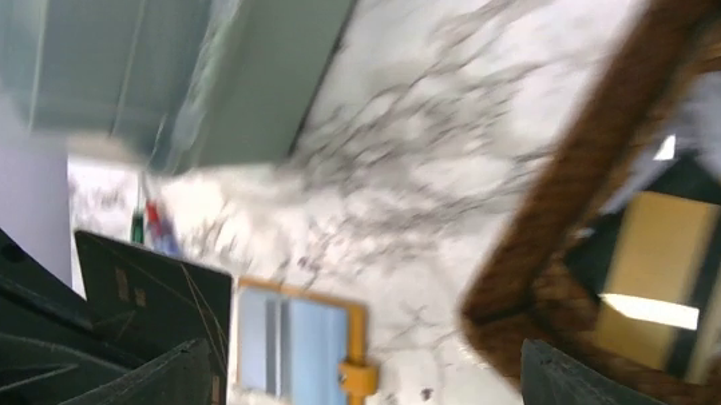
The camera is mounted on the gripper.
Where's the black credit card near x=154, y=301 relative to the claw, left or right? The black credit card near x=154, y=301? left.
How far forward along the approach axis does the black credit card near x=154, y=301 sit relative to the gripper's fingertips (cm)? The black credit card near x=154, y=301 is 3.5 cm ahead.
